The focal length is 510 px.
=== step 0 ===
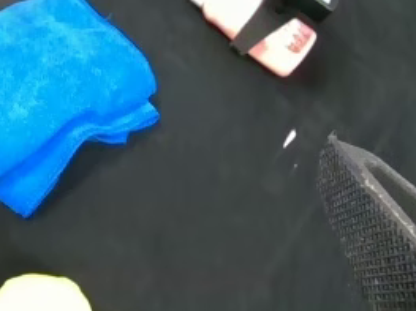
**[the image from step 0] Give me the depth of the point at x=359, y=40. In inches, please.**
20.9 inches

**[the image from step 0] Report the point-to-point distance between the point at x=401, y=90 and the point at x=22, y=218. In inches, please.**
14.5 inches

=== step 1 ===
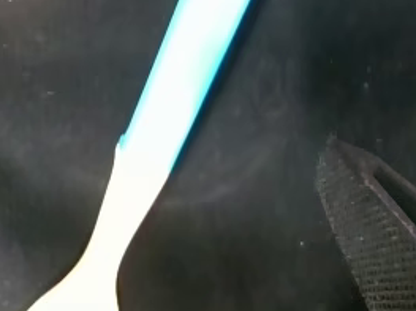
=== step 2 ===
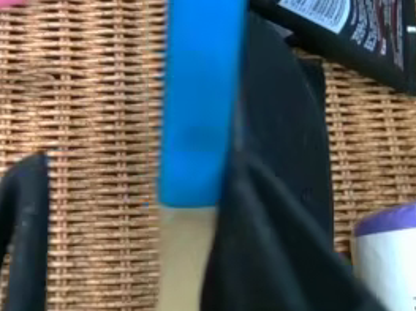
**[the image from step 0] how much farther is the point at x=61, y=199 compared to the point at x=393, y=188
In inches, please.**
8.2 inches

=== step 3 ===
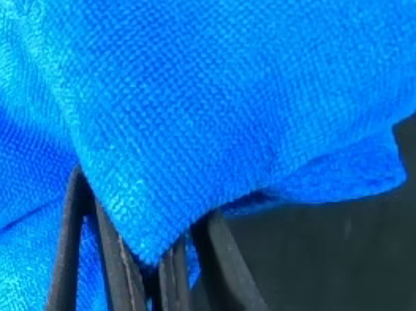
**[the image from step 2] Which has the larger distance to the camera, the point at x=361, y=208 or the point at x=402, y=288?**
The point at x=361, y=208

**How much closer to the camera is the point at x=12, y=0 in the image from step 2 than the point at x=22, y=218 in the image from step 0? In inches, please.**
4.4 inches

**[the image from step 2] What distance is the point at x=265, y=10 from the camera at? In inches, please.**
10.0 inches

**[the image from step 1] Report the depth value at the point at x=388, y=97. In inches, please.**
5.7 inches

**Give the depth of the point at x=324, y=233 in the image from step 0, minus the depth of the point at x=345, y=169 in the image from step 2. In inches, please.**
4.8 inches

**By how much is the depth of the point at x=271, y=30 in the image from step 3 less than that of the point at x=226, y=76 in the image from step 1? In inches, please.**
1.4 inches

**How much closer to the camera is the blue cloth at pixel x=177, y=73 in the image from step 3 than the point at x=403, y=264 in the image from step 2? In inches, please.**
5.0 inches

